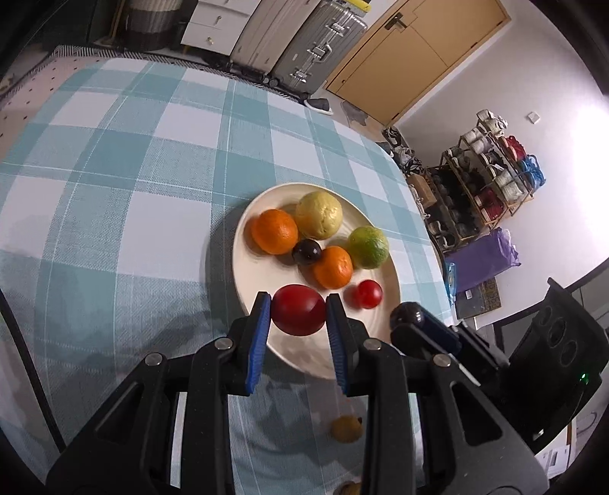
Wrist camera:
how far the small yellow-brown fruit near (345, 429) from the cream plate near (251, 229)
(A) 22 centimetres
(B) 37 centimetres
(A) 22 centimetres
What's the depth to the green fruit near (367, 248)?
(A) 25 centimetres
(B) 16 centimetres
(A) 25 centimetres
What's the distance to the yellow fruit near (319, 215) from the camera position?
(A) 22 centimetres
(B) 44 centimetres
(A) 22 centimetres
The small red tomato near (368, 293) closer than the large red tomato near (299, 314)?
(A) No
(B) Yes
(A) No
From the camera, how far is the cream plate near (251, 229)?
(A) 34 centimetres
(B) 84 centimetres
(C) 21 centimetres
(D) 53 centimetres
(C) 21 centimetres
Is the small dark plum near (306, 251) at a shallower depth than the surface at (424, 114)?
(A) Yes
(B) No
(A) Yes
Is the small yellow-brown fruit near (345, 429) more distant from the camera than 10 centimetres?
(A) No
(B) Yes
(B) Yes
